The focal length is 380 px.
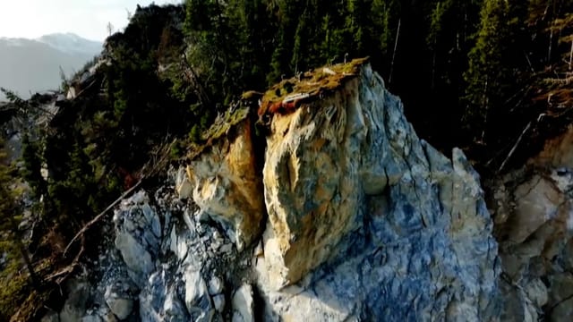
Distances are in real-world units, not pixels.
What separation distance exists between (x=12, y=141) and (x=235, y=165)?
1475 inches

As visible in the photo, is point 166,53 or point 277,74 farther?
point 166,53

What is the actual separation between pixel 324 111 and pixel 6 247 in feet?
55.9

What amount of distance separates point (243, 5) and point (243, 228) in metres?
18.4

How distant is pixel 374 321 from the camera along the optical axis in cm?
1527

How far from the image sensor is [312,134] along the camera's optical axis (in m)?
14.3

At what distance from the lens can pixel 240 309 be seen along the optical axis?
1645 cm

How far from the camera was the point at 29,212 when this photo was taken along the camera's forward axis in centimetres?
3209

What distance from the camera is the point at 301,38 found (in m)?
24.1

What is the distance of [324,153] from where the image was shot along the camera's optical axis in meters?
14.6

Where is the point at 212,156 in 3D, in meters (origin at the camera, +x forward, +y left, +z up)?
(17.38, 3.35, 0.18)

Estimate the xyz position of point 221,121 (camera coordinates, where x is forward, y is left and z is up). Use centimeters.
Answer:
(1819, 308, 189)

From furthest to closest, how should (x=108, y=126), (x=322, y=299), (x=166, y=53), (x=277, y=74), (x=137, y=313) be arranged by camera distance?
1. (x=166, y=53)
2. (x=108, y=126)
3. (x=277, y=74)
4. (x=137, y=313)
5. (x=322, y=299)

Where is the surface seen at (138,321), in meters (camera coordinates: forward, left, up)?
(18.30, 7.07, -7.67)

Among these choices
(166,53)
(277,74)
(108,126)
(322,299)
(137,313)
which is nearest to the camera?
(322,299)

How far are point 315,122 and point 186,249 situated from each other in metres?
8.90

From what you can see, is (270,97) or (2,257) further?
(2,257)

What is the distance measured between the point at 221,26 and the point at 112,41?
89.5 ft

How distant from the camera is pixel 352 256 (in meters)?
15.9

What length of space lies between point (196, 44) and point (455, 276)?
80.4 feet

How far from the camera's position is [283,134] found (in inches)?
587

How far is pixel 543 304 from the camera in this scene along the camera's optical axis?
17.8 meters

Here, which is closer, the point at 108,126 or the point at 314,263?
the point at 314,263
